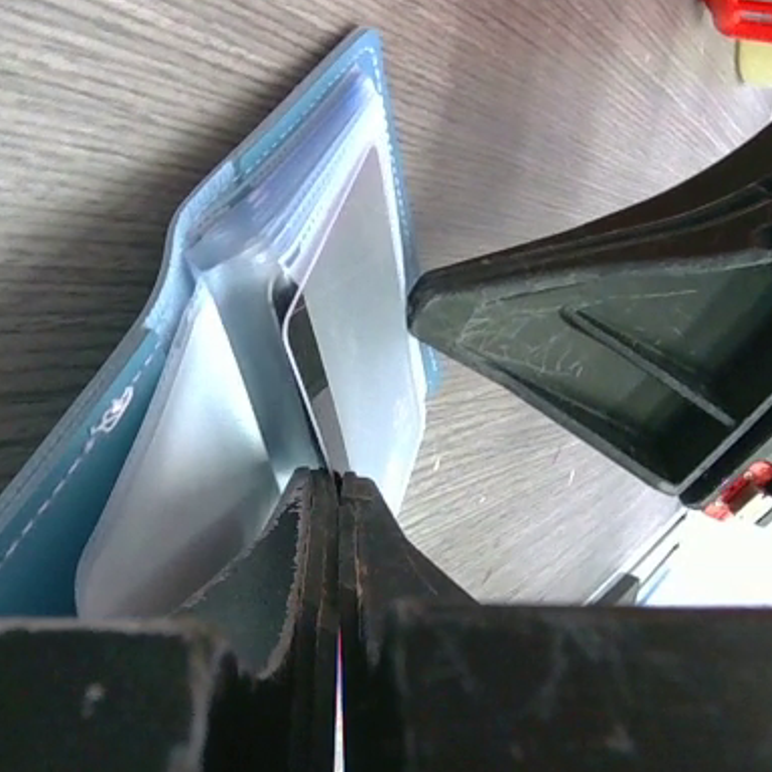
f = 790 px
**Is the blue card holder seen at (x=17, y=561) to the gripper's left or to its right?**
left

